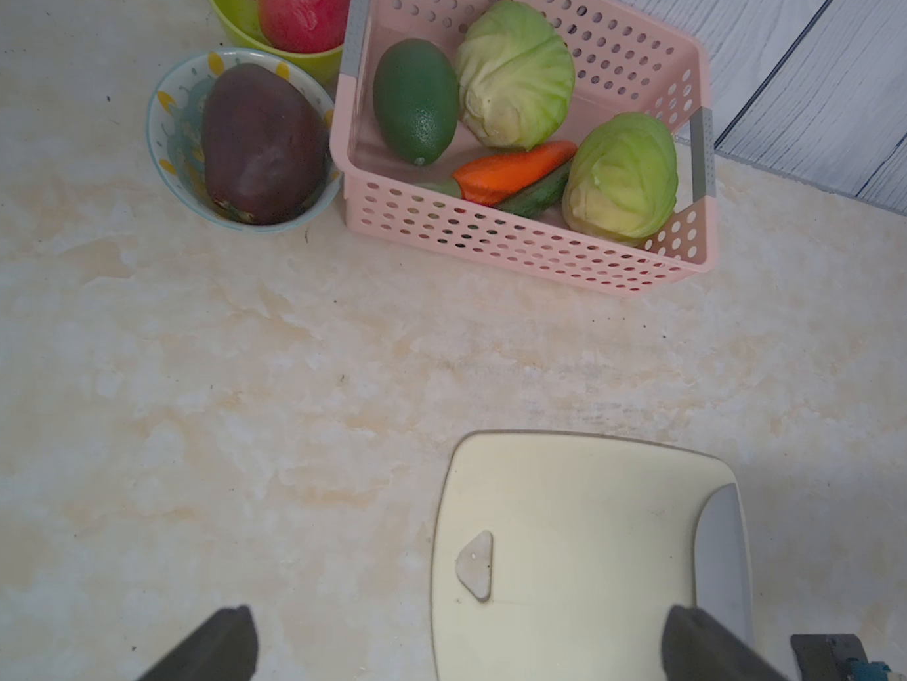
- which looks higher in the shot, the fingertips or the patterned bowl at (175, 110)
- The patterned bowl at (175, 110).
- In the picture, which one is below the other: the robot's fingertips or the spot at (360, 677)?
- The spot at (360, 677).
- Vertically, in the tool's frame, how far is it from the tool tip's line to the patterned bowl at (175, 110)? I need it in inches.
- 3.7 inches up.
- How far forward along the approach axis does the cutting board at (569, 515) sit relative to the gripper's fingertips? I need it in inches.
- 7.8 inches.
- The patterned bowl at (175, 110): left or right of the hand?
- Left.
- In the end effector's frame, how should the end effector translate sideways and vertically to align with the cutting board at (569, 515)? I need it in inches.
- 4.1 inches right, 6.9 inches down.
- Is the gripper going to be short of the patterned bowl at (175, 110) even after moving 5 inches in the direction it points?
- Yes.
